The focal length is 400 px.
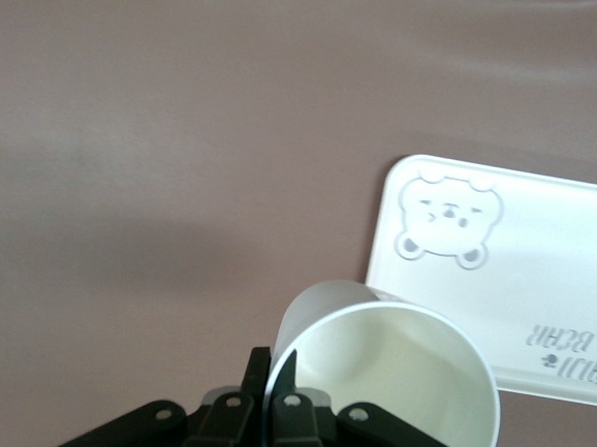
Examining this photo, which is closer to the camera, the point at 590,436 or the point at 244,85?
the point at 244,85

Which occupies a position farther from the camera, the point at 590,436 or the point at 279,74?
the point at 590,436

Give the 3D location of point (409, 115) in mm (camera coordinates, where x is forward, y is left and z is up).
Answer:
(386, -106, 104)

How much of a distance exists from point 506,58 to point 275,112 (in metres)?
0.224

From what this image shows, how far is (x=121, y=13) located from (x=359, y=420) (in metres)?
0.414

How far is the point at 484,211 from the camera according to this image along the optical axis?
39.0 centimetres

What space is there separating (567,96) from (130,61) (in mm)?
418

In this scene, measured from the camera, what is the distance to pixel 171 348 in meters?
0.415

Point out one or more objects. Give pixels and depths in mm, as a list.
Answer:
- tray [541,260]: 397 mm

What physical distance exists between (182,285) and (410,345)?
0.274m

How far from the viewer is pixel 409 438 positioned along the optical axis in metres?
0.100

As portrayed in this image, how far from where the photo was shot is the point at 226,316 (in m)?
0.411

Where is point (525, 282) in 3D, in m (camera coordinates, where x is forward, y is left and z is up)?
(0.399, -0.228, -0.059)

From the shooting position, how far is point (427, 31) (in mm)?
377

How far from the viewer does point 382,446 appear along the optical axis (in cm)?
9.7

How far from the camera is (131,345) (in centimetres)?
41.5

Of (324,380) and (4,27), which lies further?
(4,27)

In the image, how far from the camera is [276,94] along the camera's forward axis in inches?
15.18
